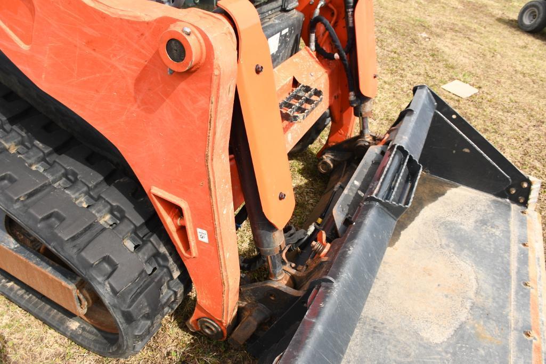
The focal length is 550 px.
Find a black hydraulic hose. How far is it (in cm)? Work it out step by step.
Pixel: (339, 52)
Edges: (318, 15), (355, 105)
Size in the image = √((355 − 318)² + (105 − 15)²) = 97 px
Physical size ≈ 42.8 cm
Distance from the camera = focal length × physical size ÷ size in the image = 550 × 42.8 ÷ 97 = 242.7 cm
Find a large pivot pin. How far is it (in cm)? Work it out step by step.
Pixel: (181, 48)
Edges: (172, 24), (192, 70)
Size in the image = √((192 − 172)² + (70 − 24)²) = 50 px
Physical size ≈ 12.6 cm
Distance from the camera = focal length × physical size ÷ size in the image = 550 × 12.6 ÷ 50 = 138.6 cm
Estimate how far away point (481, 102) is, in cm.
431.9
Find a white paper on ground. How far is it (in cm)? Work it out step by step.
Pixel: (459, 88)
Edges: (442, 85), (477, 91)
Size in the image = √((477 − 442)² + (91 − 85)²) = 36 px
Physical size ≈ 28.3 cm
Distance from the camera = focal length × physical size ÷ size in the image = 550 × 28.3 ÷ 36 = 432.4 cm
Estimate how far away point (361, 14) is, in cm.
239.6
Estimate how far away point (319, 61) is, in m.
2.51
